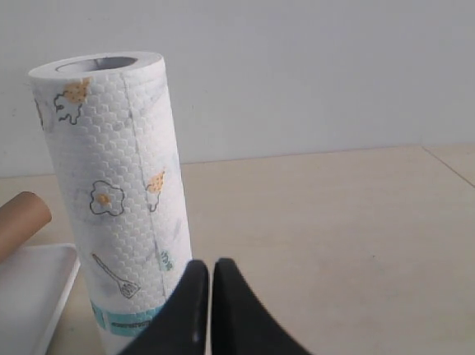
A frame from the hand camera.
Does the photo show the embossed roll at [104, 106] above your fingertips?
yes
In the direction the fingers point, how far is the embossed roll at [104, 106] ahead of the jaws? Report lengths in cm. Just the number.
12.1
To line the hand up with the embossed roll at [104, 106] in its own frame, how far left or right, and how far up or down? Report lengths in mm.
58 to the left, then 32 up
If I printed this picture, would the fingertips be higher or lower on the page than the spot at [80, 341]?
higher
